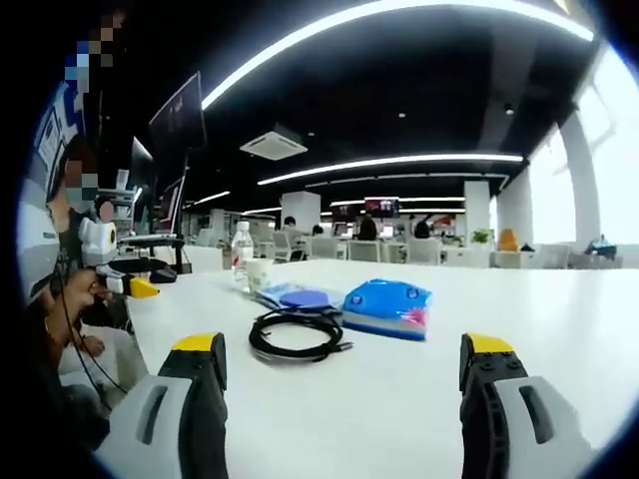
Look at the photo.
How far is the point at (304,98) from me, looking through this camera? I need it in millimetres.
2333 mm

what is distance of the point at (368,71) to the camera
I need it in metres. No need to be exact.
1.82 m

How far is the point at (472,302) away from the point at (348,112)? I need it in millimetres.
3044 mm

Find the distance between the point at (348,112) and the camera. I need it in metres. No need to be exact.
2.66 m

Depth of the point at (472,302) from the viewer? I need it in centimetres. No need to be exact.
41 cm

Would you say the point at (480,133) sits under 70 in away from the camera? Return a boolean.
False

